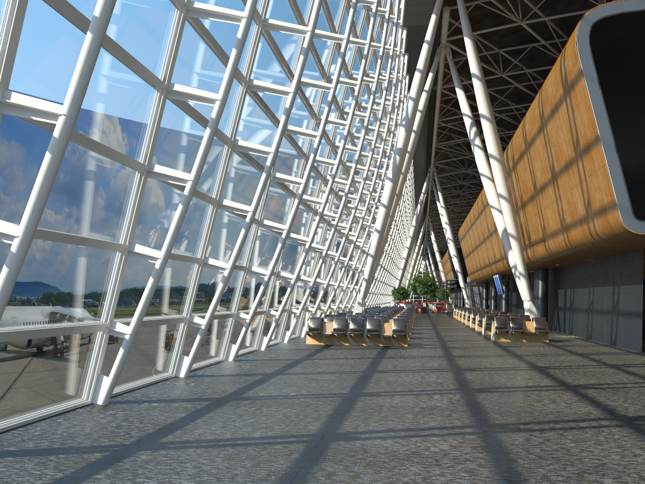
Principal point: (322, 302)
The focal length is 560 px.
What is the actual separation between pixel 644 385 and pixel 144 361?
8.74 meters

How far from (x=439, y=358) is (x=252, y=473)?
32.3 ft

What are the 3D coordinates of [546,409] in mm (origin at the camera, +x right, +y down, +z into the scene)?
(3077, 1478, 7630)

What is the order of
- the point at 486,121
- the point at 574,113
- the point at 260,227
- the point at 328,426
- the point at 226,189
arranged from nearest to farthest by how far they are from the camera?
the point at 328,426 → the point at 226,189 → the point at 260,227 → the point at 574,113 → the point at 486,121

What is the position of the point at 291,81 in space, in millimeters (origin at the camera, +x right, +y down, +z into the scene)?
(-698, -5044, 12697)

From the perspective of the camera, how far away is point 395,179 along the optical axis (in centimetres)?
2394

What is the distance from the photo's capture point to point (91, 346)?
754cm

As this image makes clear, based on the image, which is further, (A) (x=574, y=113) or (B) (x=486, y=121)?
(B) (x=486, y=121)

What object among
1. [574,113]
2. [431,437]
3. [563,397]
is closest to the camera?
[431,437]

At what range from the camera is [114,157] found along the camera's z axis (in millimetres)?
6806

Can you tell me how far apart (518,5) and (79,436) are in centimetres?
3003

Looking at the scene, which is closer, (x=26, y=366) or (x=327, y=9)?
(x=26, y=366)

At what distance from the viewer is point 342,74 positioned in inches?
678

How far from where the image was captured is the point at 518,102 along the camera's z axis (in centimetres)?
4541

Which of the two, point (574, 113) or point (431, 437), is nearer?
point (431, 437)

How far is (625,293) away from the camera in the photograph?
17628mm

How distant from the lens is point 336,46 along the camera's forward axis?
1534cm

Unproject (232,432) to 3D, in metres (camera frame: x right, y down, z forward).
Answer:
(-1.01, 1.45, 6.21)

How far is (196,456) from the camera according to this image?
5250mm

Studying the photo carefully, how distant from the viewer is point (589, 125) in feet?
44.0

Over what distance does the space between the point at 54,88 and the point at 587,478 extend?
6.25 meters

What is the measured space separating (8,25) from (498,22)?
32421 mm

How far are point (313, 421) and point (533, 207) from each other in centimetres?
1706
